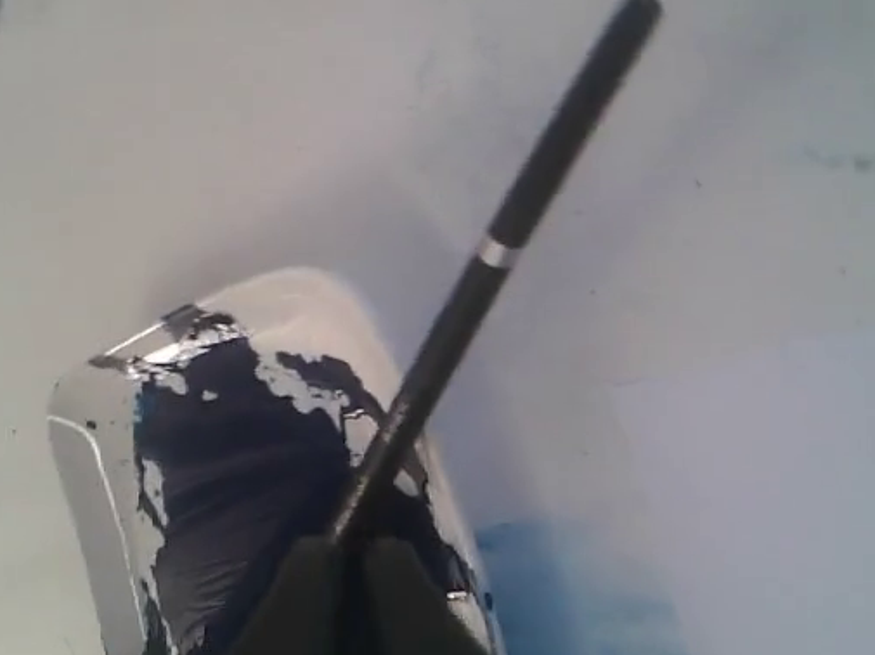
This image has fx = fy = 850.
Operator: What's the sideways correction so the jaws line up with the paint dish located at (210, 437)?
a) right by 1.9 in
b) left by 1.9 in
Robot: b
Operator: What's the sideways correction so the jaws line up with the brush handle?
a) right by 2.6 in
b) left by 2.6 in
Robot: a
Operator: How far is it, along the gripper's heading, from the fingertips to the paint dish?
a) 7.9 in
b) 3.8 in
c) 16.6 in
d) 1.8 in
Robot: a
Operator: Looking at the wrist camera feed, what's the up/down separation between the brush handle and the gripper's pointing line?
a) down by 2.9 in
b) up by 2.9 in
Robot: b
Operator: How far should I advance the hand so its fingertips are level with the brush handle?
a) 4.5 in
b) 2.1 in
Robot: a
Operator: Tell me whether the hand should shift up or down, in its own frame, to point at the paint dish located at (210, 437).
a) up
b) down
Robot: b
